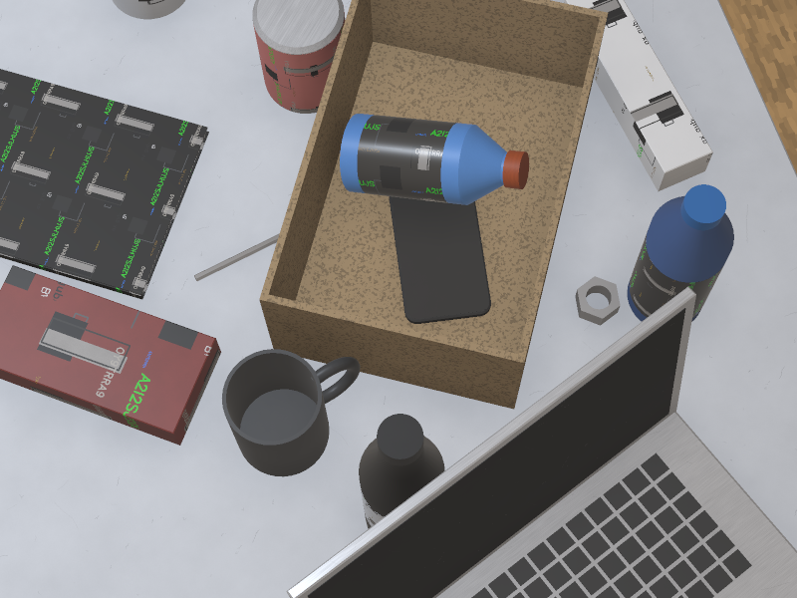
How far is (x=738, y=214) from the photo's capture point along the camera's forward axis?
1.257m

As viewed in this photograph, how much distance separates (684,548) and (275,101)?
0.506 meters

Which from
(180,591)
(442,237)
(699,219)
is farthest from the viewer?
(442,237)

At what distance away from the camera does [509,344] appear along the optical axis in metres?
1.217

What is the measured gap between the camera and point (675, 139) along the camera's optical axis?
124.0 cm

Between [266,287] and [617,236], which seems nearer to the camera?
[266,287]

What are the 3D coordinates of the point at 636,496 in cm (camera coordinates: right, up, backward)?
(18.4, -15.3, -116.3)

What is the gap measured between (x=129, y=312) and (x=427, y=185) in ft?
0.846

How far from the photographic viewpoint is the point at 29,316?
1194mm

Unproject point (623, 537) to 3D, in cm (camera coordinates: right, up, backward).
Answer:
(17.2, -18.3, -115.2)

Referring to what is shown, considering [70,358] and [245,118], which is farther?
[245,118]

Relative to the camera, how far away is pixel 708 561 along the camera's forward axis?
3.752 ft

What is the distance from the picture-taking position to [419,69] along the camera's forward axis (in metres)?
1.305

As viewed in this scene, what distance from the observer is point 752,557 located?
114.5cm

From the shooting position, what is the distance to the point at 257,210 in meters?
1.264

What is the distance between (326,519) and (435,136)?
0.313m

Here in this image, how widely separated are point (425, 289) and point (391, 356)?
92 millimetres
